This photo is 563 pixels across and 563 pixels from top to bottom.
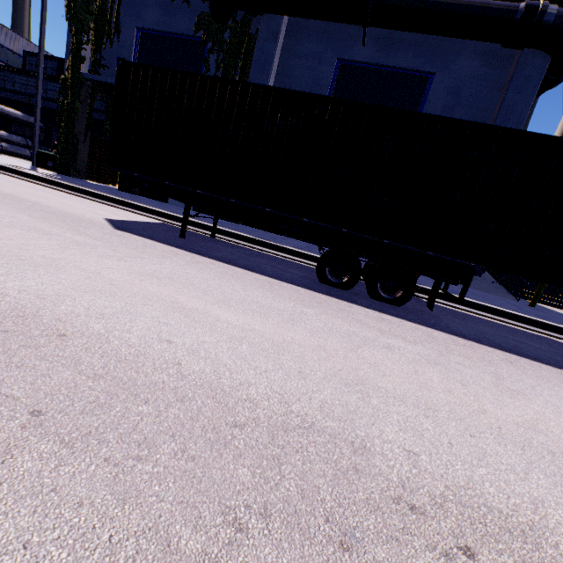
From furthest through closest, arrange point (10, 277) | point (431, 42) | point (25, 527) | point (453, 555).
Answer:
point (431, 42)
point (10, 277)
point (453, 555)
point (25, 527)

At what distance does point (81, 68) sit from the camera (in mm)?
14219

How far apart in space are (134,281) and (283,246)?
5849 millimetres

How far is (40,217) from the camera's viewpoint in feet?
16.7

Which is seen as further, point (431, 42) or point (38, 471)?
point (431, 42)

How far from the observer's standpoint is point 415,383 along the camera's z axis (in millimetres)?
2568

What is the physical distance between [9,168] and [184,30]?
9.73 meters

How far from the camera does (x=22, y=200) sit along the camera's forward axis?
6.32m

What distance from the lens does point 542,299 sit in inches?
624

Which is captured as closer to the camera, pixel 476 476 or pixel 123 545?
pixel 123 545

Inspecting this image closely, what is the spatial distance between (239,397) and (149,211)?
9429mm

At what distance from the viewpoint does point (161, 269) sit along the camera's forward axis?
3.93 metres

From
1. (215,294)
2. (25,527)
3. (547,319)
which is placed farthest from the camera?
(547,319)

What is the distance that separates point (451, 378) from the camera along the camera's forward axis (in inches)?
113

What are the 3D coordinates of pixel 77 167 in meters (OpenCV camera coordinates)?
(-11.25, -6.29, 15.55)

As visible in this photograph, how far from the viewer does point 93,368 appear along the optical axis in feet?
5.43

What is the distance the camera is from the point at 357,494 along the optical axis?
1297 mm

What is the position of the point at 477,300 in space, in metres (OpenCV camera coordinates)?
(5.77, 0.56, 8.30)

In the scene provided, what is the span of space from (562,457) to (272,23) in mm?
15667

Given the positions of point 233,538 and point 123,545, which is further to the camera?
point 233,538

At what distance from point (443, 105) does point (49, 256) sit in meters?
13.9

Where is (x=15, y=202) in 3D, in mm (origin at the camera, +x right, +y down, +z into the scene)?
(-5502, -1628, 5820)

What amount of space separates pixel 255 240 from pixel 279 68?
8.89m
